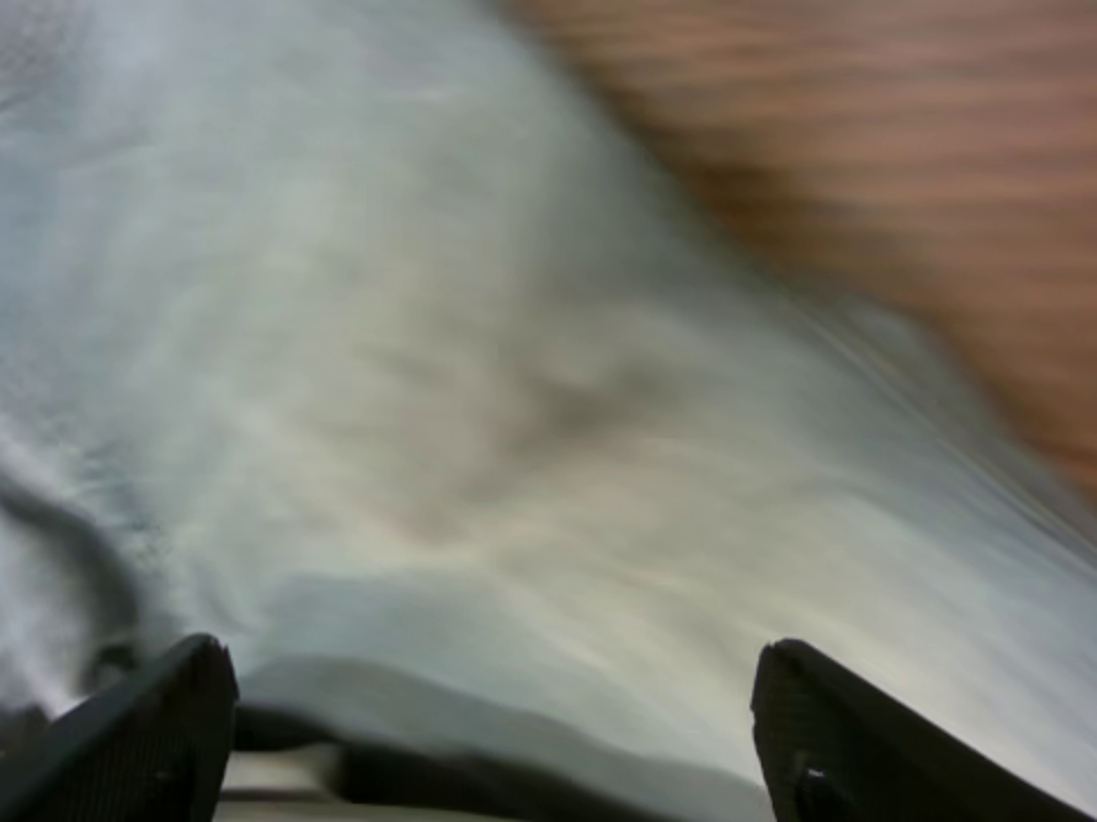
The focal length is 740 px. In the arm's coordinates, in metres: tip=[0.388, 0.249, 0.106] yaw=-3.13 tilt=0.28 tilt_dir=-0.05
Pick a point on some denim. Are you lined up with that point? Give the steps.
Denim: pixel (286, 357)
Spot straight below the gripper: (610, 376)
Offset right in the image ≈ -0.096 m
Offset up in the image ≈ -0.005 m (measured parallel to the ground, though from here the point appears above the landing spot)
Image right, in the arm's axes = (cos(yaw), sin(yaw)) = (cos(-3.13), sin(-3.13)) = (-1.000, -0.012)
Image up, in the arm's axes = (-sin(yaw), cos(yaw)) = (0.012, -1.000)
Move = offset right * image right + offset up * image up = -0.096 * (-1.000, -0.012) + (-0.005) * (0.012, -1.000) = (0.096, 0.006) m
Goal = tip + move = (0.388, 0.249) + (0.096, 0.006) = (0.484, 0.255) m
Distance to move = sqrt(0.096^2 + 0.006^2) = 0.096 m
Lined up (within 0.02 m)? 0.096 >= 0.02, so no
